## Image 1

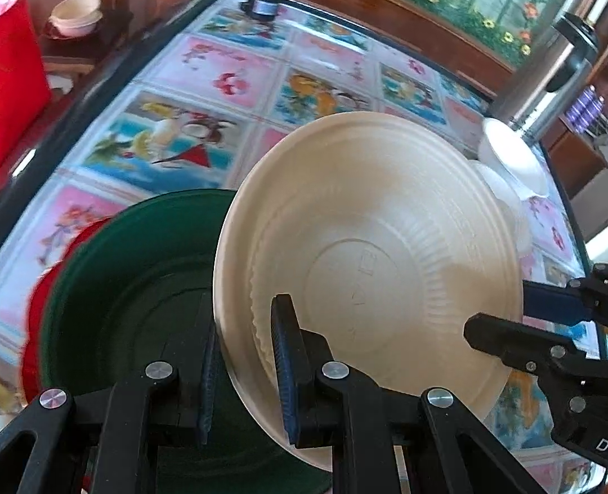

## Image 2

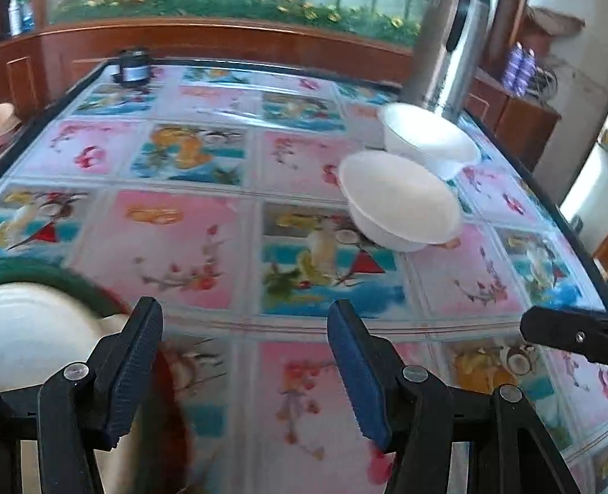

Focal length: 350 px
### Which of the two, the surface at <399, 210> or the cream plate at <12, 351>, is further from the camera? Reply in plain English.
Looks like the surface at <399, 210>.

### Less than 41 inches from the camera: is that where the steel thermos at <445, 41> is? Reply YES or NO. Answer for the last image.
YES

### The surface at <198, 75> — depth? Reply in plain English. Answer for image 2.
Depth: 21.5 inches.

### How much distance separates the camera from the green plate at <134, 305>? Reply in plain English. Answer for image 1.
About 6.8 inches from the camera.

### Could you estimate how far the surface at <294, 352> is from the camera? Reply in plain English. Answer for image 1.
Depth: 3.5 inches.

